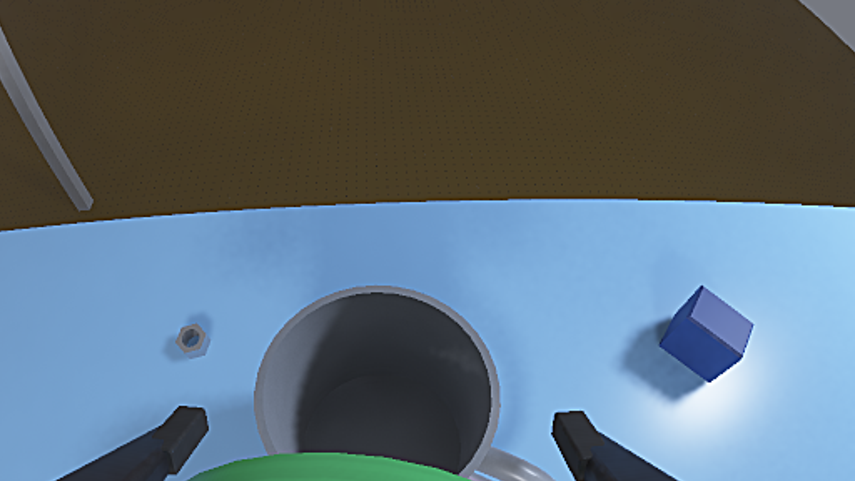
Query: Is the gripper lined up with the mug to within 1.3 cm?
1: Yes
2: No
Result: 2
Query: Is the gripper lined up with the nut to within 5 cm?
1: No
2: Yes
Result: 1
Query: Is the gripper lined up with point (x=470, y=274) to within 2 cm?
1: Yes
2: No
Result: 2
Query: What forward advance puts the fingertips level with the mug?
1: 78.1 cm
2: 37.8 cm
3: 18.3 cm
4: 8.9 cm
Result: 4
Query: Left or right: where is the block relative to the jaws?
1: left
2: right
Result: 2
